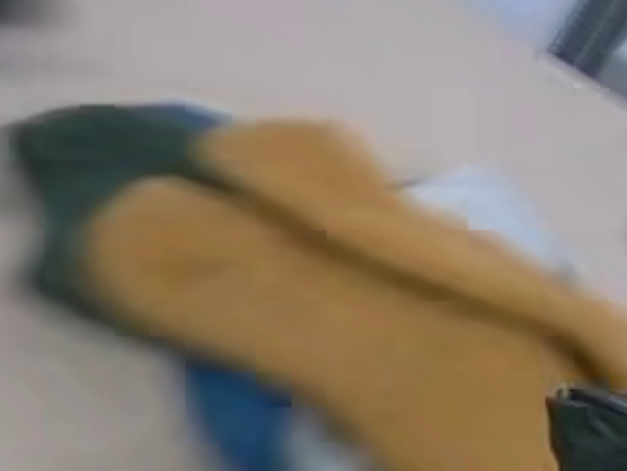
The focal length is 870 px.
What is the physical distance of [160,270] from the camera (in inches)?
8.54

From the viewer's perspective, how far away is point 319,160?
0.846 feet

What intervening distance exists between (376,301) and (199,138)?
81 mm

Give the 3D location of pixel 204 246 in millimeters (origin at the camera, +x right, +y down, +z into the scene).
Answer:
(-28, 3, 226)

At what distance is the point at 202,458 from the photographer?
7.87 inches

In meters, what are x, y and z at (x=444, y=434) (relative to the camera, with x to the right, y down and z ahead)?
(0.029, 0.045, 0.199)

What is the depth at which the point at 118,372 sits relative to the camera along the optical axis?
21.0 cm

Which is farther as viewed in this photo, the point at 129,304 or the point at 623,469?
the point at 129,304

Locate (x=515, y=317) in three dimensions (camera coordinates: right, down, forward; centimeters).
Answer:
(5.1, 2.1, 23.1)

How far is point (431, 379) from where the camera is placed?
21.0 centimetres

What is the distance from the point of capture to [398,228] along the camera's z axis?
0.244 metres

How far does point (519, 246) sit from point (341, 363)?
122 mm

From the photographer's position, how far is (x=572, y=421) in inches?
3.87

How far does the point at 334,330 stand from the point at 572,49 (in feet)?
1.982

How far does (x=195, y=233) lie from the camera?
229 mm

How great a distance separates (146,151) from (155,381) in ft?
0.268

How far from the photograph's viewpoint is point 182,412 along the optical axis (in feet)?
0.687

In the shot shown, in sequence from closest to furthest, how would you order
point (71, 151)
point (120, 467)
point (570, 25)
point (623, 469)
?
point (623, 469), point (120, 467), point (71, 151), point (570, 25)

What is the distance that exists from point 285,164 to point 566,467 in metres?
0.164

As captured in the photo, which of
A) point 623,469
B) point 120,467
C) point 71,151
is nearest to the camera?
point 623,469

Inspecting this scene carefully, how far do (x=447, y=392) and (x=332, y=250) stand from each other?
0.052 metres

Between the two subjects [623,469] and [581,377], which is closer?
[623,469]

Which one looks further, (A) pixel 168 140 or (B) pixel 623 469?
(A) pixel 168 140
